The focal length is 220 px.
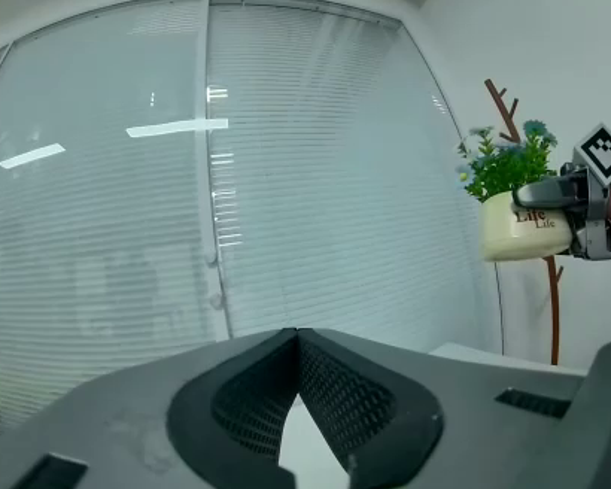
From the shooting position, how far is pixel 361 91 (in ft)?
2.282

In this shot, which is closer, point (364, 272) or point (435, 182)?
point (364, 272)

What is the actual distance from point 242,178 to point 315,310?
395mm

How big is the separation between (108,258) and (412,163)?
95.6 centimetres

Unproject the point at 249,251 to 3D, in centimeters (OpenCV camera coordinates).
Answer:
(-13.8, 1.8, 54.6)

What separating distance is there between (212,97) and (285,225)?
0.446m

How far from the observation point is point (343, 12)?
2.398ft

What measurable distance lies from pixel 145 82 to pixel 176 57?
0.141m

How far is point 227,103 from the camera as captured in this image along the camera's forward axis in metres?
0.560

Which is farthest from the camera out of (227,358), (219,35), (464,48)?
(464,48)

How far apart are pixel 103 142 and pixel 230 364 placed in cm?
72.1

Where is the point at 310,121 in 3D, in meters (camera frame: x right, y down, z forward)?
(0.020, -0.376, 0.627)

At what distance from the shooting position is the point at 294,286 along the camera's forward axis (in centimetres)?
57.0

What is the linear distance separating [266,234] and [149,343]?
395 mm

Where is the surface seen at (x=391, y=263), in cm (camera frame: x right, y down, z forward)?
(25.4, 5.8, 65.4)

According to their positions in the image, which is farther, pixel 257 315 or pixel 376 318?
pixel 376 318

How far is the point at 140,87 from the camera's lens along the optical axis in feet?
1.580

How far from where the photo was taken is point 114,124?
0.455 meters

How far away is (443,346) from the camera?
26.57 inches

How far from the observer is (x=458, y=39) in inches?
29.07

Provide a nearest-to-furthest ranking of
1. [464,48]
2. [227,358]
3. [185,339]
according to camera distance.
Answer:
[227,358]
[185,339]
[464,48]

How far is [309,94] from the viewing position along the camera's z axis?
2.087 ft

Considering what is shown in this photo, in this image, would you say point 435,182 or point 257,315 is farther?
point 435,182
